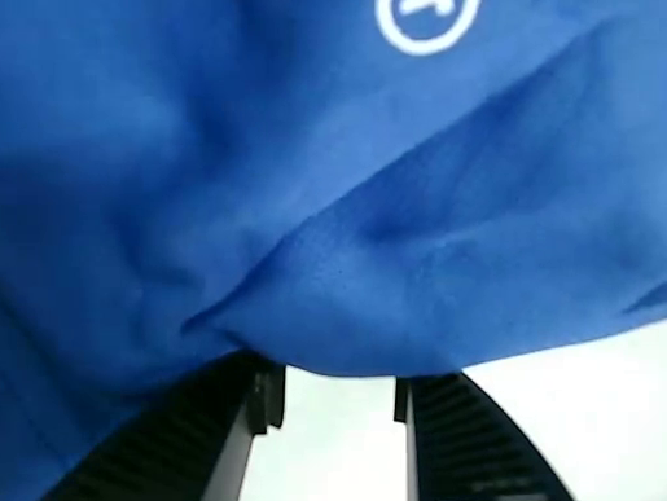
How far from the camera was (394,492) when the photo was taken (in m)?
0.147

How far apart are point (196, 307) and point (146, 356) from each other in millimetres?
16

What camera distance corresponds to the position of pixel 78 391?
11.6 cm

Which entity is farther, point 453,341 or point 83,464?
point 453,341

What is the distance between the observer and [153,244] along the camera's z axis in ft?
0.337

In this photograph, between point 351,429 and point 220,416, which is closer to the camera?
point 220,416

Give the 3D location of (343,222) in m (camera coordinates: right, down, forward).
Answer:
(0.002, -0.005, 0.103)

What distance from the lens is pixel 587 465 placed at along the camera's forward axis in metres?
0.147

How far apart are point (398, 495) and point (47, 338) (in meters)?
0.092

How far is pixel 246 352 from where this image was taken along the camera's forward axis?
4.70 inches

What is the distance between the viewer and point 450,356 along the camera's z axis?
0.377 ft

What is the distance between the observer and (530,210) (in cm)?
11.0

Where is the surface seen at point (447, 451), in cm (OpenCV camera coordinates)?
(1.8, 3.2, 9.3)

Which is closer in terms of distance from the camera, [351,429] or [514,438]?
[514,438]

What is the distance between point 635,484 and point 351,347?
9.5 centimetres

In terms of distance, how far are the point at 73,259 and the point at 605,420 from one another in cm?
12.2

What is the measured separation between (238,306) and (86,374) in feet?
0.116

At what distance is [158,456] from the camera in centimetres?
9.1

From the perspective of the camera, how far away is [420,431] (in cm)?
9.8

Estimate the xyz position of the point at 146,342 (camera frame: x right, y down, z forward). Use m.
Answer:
(-0.036, 0.018, 0.111)
